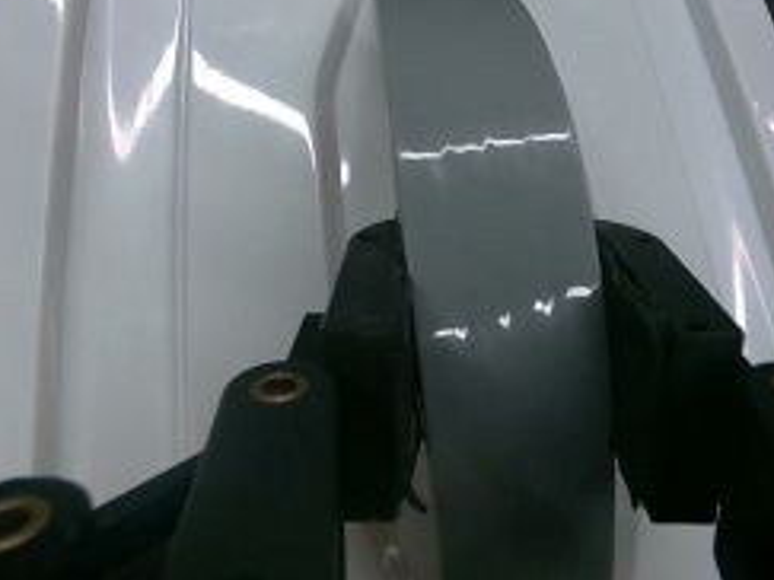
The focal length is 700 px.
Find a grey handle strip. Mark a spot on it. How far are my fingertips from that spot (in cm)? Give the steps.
Where the fingertips would meet: at (493, 269), depth ≈ 11.2 cm
Grey handle strip: at (492, 195), depth ≈ 8.9 cm
Forward = object depth − fingertip depth = 8.9 − 11.2 = -2.3 cm
Right of the fingertips ≈ -0.2 cm
Down from the fingertips ≈ -1.1 cm
Straight-line distance = √(forward² + right² + down²) = √((-2.3)² + (-0.2)² + (-1.1)²) = 2.6 cm
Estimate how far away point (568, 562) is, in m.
0.086
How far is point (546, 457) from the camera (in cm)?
8.5
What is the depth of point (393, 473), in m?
0.076
